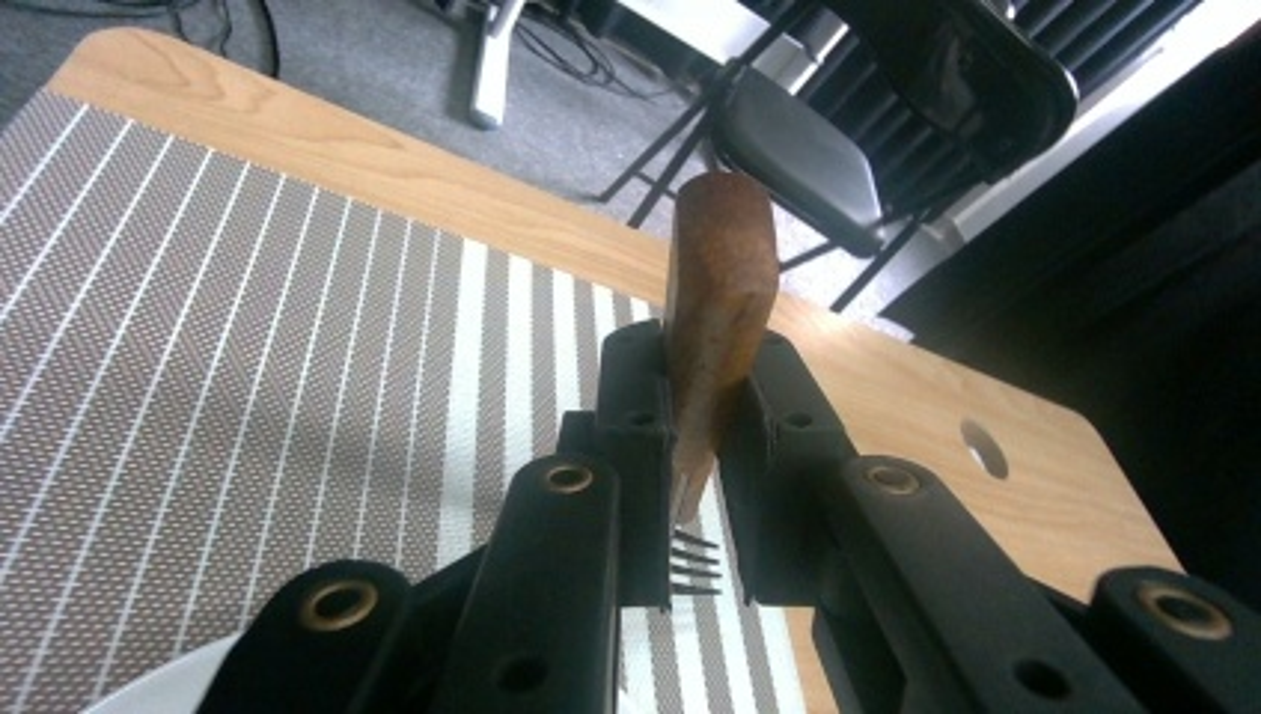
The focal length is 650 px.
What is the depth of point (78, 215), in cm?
20.6
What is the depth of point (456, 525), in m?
0.216
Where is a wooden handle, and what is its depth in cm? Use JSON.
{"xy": [724, 263], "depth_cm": 7.8}
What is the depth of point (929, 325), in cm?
155.4
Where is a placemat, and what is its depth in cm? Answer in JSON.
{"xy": [295, 367], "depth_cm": 21.7}
